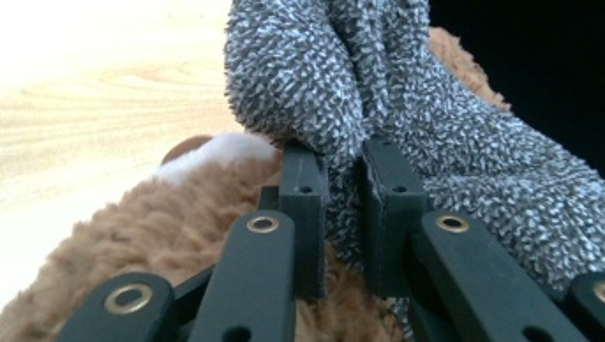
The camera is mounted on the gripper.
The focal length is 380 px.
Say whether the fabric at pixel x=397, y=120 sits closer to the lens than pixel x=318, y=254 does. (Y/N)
N.
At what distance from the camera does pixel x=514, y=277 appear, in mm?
60mm.
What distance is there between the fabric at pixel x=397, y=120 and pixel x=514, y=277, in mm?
64mm.
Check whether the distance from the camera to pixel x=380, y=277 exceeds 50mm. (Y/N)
Y.
